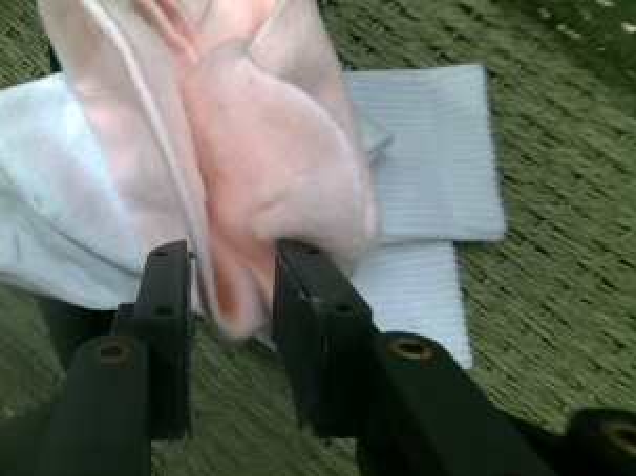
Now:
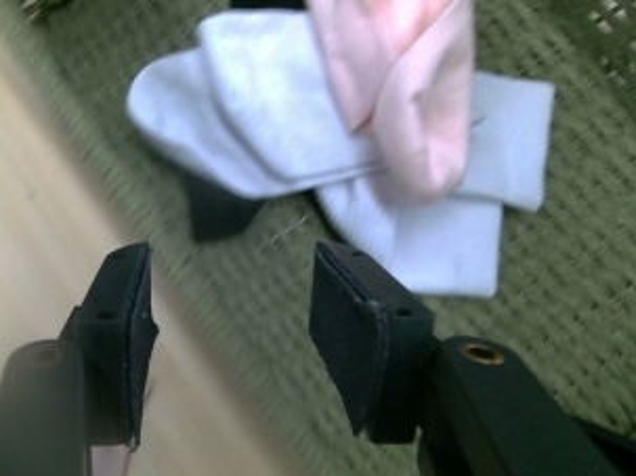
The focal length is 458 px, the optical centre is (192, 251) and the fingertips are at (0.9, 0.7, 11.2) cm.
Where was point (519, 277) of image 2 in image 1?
[502, 329]
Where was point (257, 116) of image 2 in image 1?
[82, 213]
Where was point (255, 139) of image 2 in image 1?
[89, 240]
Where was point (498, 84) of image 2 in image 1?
[407, 82]
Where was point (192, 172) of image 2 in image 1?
[35, 293]
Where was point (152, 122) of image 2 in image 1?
out of view
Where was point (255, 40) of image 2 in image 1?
[56, 113]
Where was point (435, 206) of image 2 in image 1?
[367, 264]
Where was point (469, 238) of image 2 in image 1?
[419, 294]
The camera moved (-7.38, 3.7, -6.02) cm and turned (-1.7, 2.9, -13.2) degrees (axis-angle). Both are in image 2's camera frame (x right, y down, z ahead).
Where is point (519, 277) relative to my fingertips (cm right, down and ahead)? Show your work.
Match in image 1: (502, 329)
Lens distortion: small
With the camera's turn undone = (502, 329) rotated by (1.7, -2.9, 13.2) degrees = (444, 376)
Parallax in y = 376 - 277 = 99 px
Pixels from centre = 376 - 251 = 125 px
Depth = (focal length · move down - pixels from centre · move ahead) / parallax = (458 · 3.7 - 125 · (-6.02)) / 99 = (1694.6 - (-752.5)) / 99 = 2447.1 / 99 = 24.7 cm
Right of the camera ≈ 17.9 cm
Down from the camera ≈ 1.5 cm
From the fingertips = (right, down, depth) - fingertips = (17.9, 1.5, 24.7) - (0.9, 0.7, 11.2) = (17.0, 0.8, 13.5) cm
If I closed now, would that point be between the fingertips? no
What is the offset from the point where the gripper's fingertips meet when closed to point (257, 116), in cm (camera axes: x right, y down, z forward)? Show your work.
Match in image 1: (82, 213)
Lens distortion: small
With the camera's turn undone = (82, 213) rotated by (1.7, -2.9, 13.2) degrees = (70, 172)
Parallax in x = 70 - 257 = -187 px
Pixels from centre = 70 - 192 = -122 px
Depth = (focal length · move right - pixels from centre · move ahead) / parallax = (458 · (-7.38) - (-122) · (-6.02)) / (-187) = (-3380.04 - 734.44) / (-187) = -4114.48 / (-187) = 22.0 cm
Right of the camera = (x - centre x) · depth / focal length = (257 - 192) · 22.0 / 458 = 3.1 cm
Down from the camera = (y - centre y) · depth / focal length = (116 - 251) · 22.0 / 458 = -6.5 cm
From the fingertips = (right, down, depth) - fingertips = (3.1, -6.5, 22.0) - (0.9, 0.7, 11.2) = (2.2, -7.2, 10.8) cm
If I closed now, would that point be between the fingertips? no
